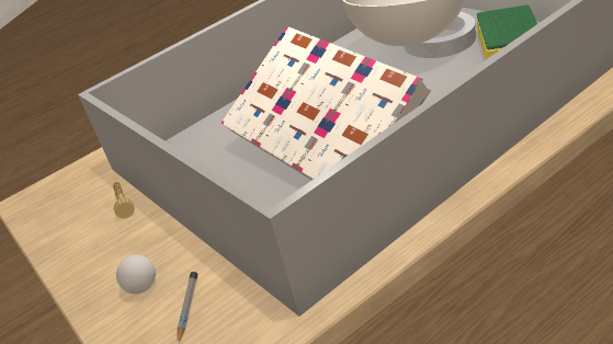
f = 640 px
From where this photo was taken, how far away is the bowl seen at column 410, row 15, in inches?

32.9

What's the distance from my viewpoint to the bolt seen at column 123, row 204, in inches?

29.8

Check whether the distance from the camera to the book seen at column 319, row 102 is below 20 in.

No

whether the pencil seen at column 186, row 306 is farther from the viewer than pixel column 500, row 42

No

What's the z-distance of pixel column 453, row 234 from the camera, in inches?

25.5

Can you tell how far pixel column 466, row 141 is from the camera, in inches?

26.5

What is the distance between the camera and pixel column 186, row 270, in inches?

26.5

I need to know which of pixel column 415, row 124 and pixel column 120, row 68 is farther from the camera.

pixel column 120, row 68

